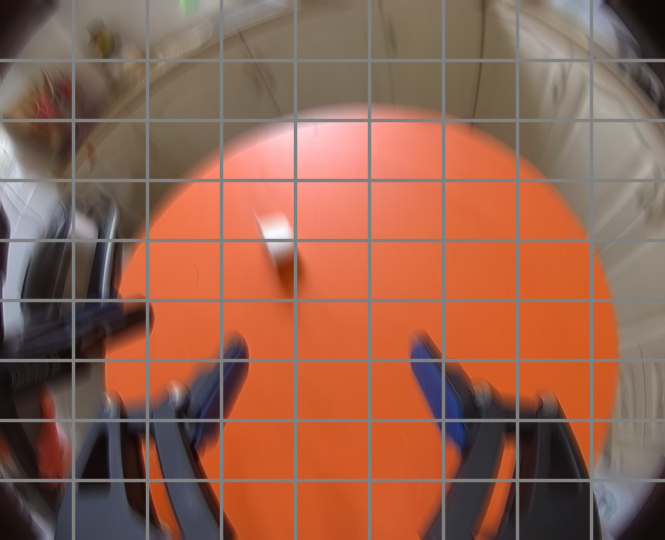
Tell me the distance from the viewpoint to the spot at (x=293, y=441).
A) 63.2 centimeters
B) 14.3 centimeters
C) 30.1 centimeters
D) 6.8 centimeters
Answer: B) 14.3 centimeters
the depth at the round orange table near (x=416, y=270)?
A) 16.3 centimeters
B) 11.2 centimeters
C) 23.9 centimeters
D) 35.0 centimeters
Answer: A) 16.3 centimeters
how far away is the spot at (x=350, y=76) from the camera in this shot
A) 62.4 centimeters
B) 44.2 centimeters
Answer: A) 62.4 centimeters
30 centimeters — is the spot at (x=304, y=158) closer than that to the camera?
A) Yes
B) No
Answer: A) Yes
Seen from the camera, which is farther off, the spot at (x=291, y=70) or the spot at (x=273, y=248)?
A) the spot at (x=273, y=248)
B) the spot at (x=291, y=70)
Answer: B) the spot at (x=291, y=70)
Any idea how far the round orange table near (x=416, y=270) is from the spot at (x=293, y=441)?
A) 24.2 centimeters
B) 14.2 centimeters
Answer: B) 14.2 centimeters
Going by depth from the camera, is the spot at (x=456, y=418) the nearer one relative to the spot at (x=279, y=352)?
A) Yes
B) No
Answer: A) Yes
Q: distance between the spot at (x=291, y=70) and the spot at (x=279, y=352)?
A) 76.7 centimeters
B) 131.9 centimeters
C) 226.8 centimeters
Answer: A) 76.7 centimeters
